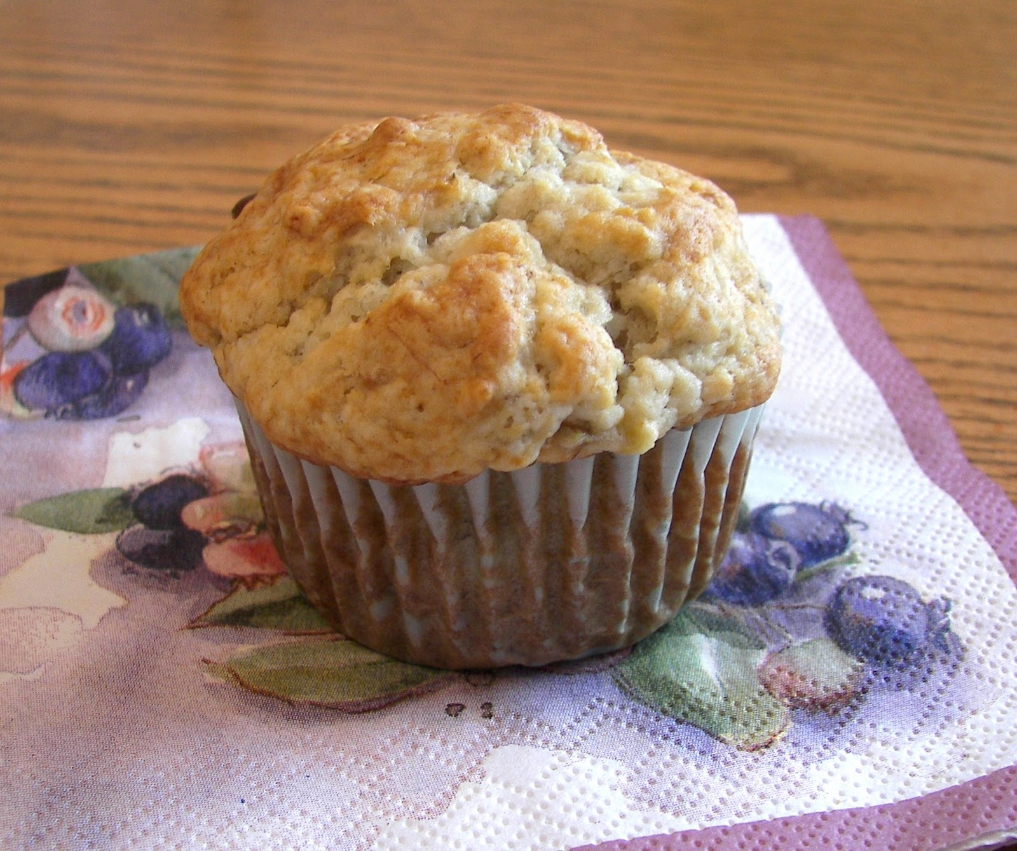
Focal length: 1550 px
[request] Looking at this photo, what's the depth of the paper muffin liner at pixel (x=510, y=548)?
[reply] 21 centimetres
